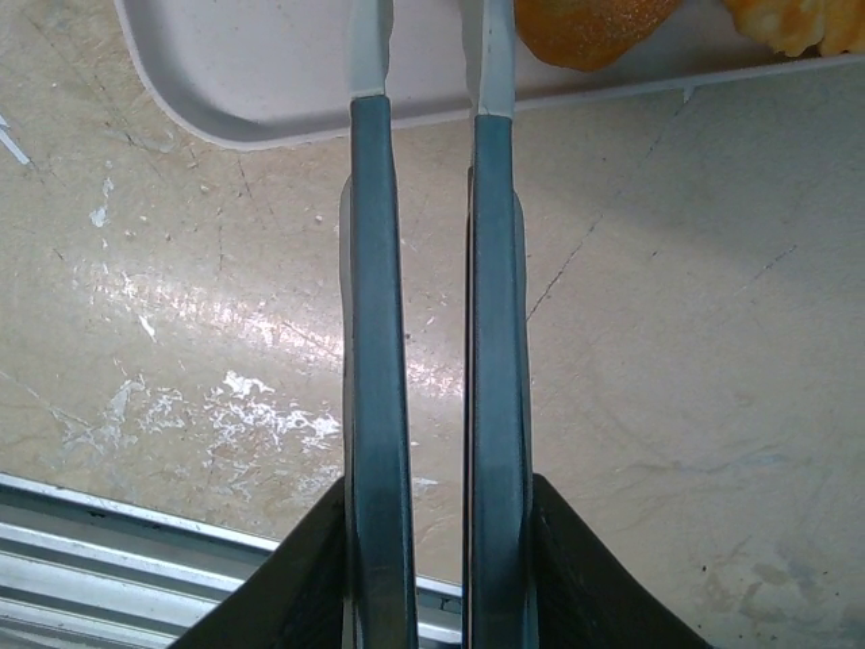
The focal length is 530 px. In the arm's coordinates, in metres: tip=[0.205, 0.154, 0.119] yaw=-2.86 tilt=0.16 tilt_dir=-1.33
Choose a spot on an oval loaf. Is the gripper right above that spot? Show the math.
Oval loaf: at (596, 25)
Where the gripper would land: (440, 501)
Gap right in the image ≈ 0.046 m
Gap up in the image ≈ 0.093 m
Image right, in the arm's axes = (cos(yaw), sin(yaw)) = (cos(-2.86), sin(-2.86)) = (-0.961, -0.278)
Image up, in the arm's axes = (-sin(yaw), cos(yaw)) = (0.278, -0.961)
Move = gap right × image right + gap up × image up = 0.046 × (-0.961, -0.278) + 0.093 × (0.278, -0.961) = (-0.018, -0.102) m
Goal = tip + move = (0.205, 0.154) + (-0.018, -0.102) = (0.187, 0.052) m
Distance to move = √((-0.018)² + (-0.102)²) = 0.104 m
Lined up (within 0.02 m)? 0.104 ≥ 0.02, so no
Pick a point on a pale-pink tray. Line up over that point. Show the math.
Pale-pink tray: at (270, 68)
Where the gripper would land: (440, 501)
Gap right in the image ≈ -0.055 m
Gap up in the image ≈ 0.086 m
Image right, in the arm's axes = (cos(yaw), sin(yaw)) = (cos(-2.86), sin(-2.86)) = (-0.961, -0.278)
Image up, in the arm's axes = (-sin(yaw), cos(yaw)) = (0.278, -0.961)
Move = gap right × image right + gap up × image up = -0.055 × (-0.961, -0.278) + 0.086 × (0.278, -0.961) = (0.077, -0.067) m
Goal = tip + move = (0.205, 0.154) + (0.077, -0.067) = (0.282, 0.087) m
Distance to move = √(0.077² + (-0.067)²) = 0.102 m
Lined up already (within 0.02 m)? 0.102 ≥ 0.02, so no
